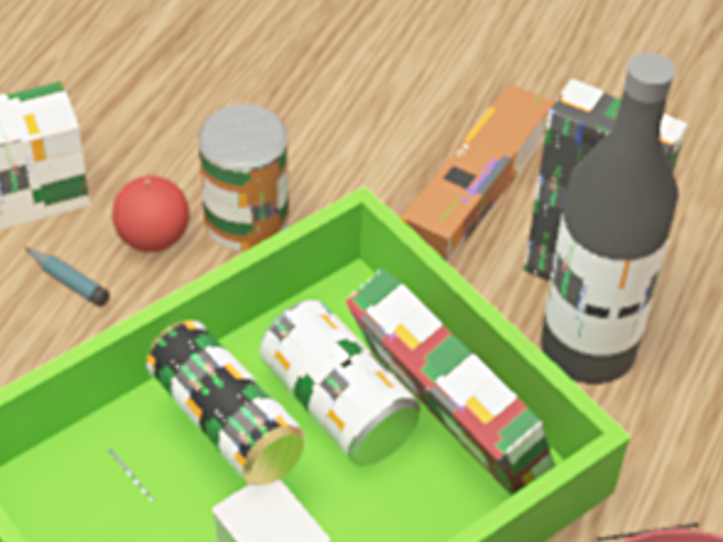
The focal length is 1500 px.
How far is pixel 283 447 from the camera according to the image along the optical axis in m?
1.05

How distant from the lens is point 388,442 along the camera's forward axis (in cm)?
113.3

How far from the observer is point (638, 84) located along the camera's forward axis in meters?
0.99

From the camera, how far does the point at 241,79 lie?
4.659 ft

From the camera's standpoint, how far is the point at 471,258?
50.62 inches

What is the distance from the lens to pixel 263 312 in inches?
48.62

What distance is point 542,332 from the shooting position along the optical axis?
121.5 centimetres

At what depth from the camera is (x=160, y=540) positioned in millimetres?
1101

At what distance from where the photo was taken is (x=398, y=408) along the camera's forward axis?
110.8cm
